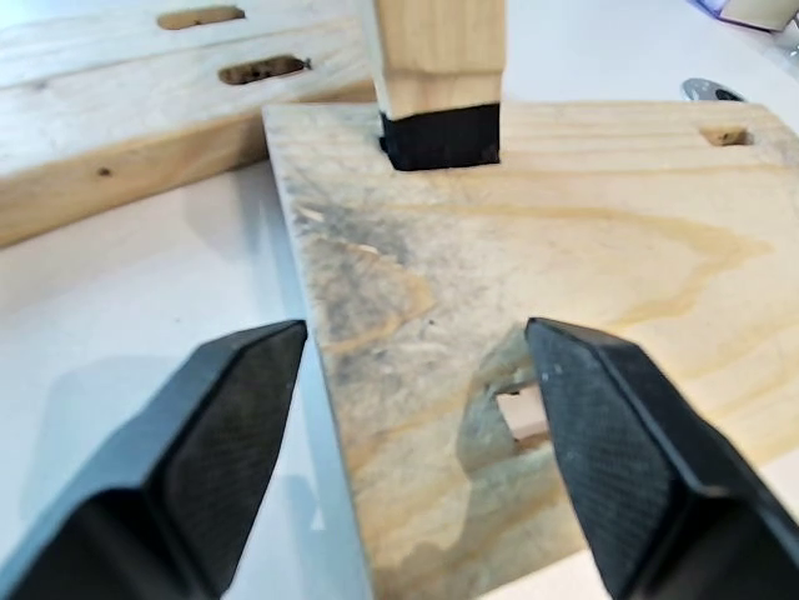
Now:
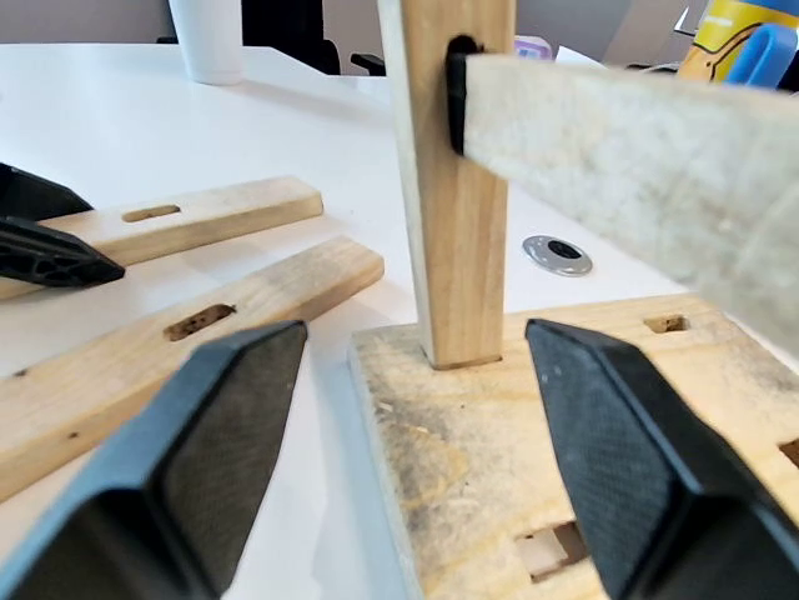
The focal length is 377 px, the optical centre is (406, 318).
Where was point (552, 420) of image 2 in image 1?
on the gripper
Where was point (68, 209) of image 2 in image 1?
out of view
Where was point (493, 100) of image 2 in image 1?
out of view
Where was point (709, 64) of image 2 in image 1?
out of view
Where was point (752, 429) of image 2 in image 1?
out of view
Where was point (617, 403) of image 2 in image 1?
on the gripper
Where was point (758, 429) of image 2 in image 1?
out of view
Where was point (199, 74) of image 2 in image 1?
out of view
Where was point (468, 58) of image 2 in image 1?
out of view
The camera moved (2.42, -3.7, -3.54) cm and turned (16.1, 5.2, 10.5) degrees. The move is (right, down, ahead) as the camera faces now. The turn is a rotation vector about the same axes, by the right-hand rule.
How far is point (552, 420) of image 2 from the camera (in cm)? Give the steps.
In image 1: it moves with the camera, so can't triangulate
Depth ≈ 8.8 cm
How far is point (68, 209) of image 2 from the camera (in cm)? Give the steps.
In image 1: out of view, so can't triangulate
Depth ≈ 22.4 cm
